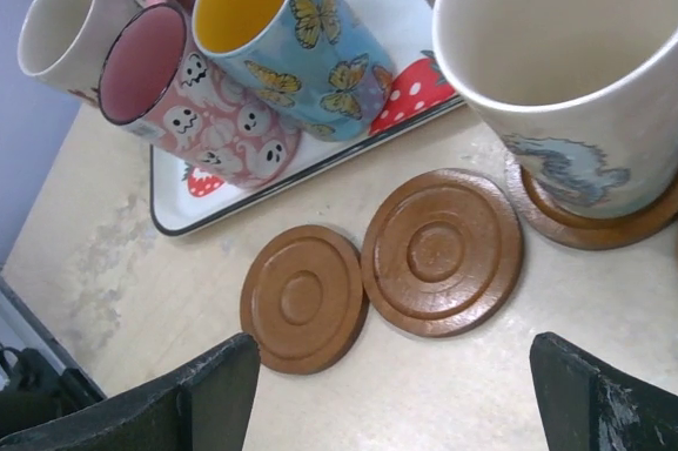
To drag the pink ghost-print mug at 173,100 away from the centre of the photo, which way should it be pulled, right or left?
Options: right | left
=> left
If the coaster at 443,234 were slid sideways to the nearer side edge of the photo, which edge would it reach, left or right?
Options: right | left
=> right
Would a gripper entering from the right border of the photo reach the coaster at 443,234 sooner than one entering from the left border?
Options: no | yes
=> yes
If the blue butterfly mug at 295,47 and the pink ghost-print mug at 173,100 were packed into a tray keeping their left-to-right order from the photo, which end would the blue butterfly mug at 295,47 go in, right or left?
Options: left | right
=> right
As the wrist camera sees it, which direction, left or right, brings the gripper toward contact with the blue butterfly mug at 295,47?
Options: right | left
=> left
